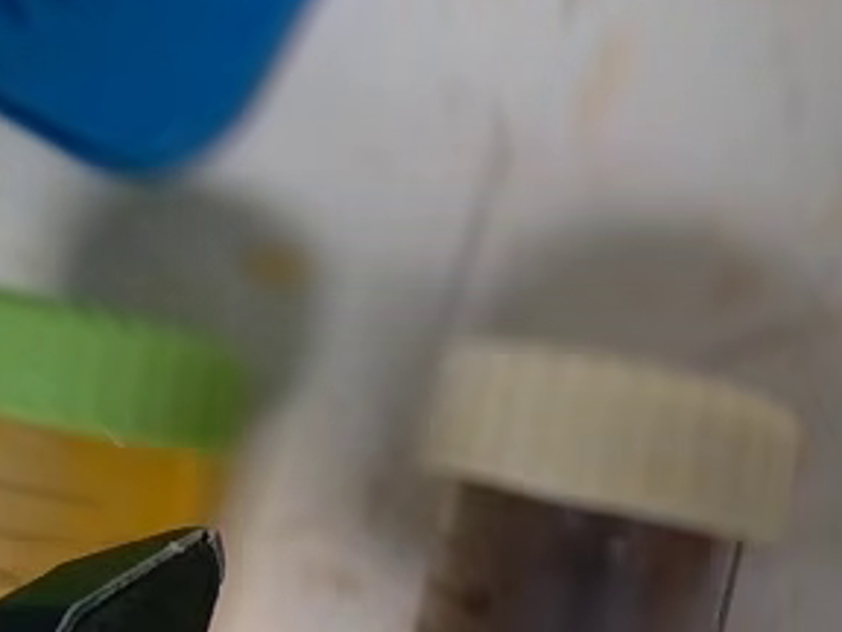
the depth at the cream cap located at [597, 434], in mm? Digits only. 105
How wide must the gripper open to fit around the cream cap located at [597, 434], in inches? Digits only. 0.6
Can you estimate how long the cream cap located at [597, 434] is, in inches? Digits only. 1.4
